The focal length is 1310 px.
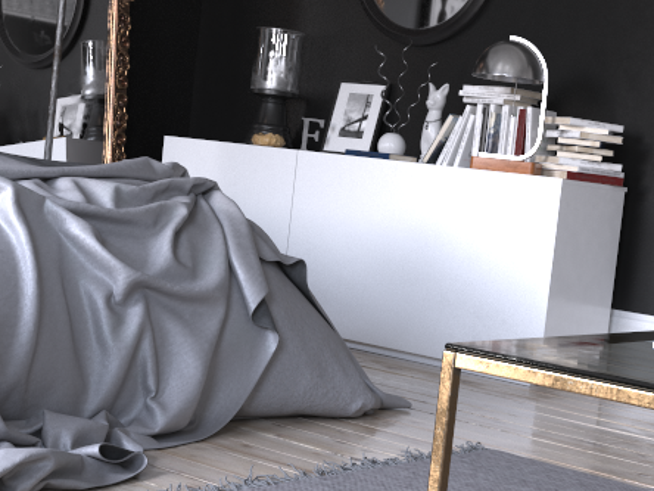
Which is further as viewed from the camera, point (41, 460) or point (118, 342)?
point (118, 342)

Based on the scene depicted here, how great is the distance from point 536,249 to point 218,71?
9.27 ft

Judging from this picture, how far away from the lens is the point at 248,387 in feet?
13.2

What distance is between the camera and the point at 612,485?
3666 mm

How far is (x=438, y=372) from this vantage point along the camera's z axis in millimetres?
5594

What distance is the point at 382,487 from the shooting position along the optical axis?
3.41 m

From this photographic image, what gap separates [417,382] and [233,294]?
4.58 feet

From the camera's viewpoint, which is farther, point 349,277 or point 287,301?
point 349,277

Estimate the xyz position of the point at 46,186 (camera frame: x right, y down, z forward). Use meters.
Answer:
(-0.82, -0.17, 4.01)

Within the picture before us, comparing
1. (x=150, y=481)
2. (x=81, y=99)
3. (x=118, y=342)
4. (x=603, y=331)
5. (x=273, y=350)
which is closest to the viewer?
(x=150, y=481)

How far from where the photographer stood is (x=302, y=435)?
4.01m

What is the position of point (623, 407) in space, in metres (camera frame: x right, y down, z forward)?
(1.18, 0.65, 5.13)

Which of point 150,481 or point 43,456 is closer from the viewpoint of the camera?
point 43,456

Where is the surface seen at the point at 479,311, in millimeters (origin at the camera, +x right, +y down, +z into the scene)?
(651, 284, 5557)

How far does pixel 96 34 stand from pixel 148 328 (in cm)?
358

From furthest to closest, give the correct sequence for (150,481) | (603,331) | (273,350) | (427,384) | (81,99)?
(81,99) → (603,331) → (427,384) → (273,350) → (150,481)

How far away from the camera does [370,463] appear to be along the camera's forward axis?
367 centimetres

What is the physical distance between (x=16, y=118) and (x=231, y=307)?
300 cm

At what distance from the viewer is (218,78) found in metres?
7.57

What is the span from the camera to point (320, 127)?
705 centimetres

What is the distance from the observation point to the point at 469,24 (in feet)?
21.1

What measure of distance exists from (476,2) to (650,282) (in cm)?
165

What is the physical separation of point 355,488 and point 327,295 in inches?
109
